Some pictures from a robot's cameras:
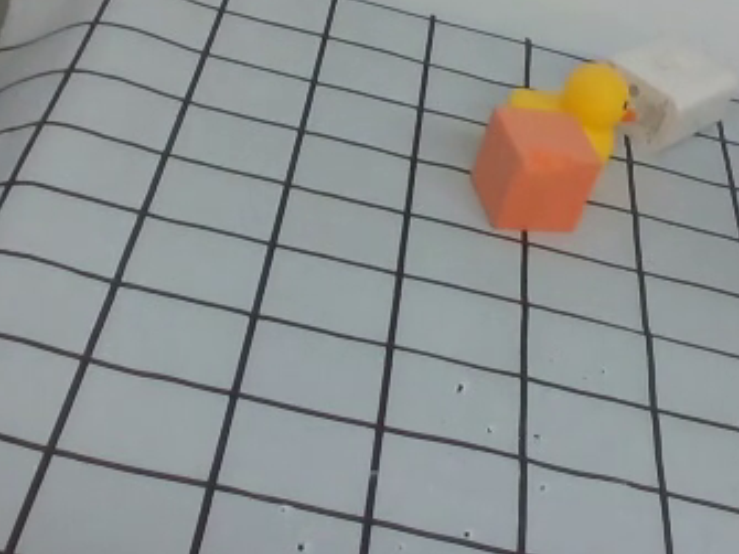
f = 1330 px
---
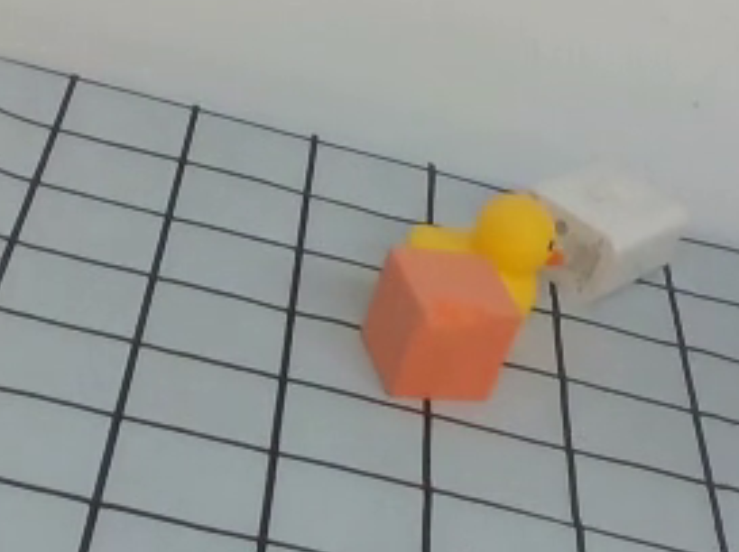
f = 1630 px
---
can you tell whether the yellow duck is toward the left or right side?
right
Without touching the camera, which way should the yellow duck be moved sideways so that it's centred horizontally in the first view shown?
left
